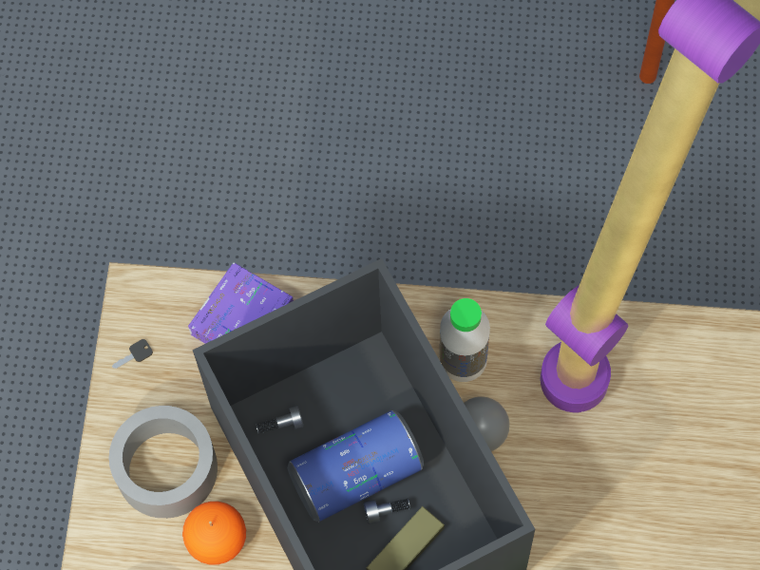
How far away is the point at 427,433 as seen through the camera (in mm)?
1877

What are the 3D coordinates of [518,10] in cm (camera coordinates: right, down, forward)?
(23.3, -46.2, 312.5)

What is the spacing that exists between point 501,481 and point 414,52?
5.003 ft

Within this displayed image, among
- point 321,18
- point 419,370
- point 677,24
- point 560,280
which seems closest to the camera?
point 677,24

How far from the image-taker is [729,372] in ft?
6.23

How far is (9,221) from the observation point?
2994 millimetres

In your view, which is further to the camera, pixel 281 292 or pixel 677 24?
pixel 281 292

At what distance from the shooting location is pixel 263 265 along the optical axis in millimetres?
2955

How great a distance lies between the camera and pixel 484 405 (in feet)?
6.02

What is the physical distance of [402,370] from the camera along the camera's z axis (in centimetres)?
190.4

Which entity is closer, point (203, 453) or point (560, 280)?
point (203, 453)

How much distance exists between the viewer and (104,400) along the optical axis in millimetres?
1901

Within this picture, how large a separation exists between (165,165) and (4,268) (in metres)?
0.31

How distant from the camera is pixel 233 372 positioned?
1818mm

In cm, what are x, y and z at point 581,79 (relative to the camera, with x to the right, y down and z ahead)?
(33.5, -34.1, 307.2)

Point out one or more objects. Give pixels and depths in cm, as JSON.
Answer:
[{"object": "can", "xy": [355, 465], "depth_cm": 179.8}, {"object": "bottle", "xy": [464, 340], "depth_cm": 180.8}]

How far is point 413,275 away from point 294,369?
41.92 inches

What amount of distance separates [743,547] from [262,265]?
1.28 metres
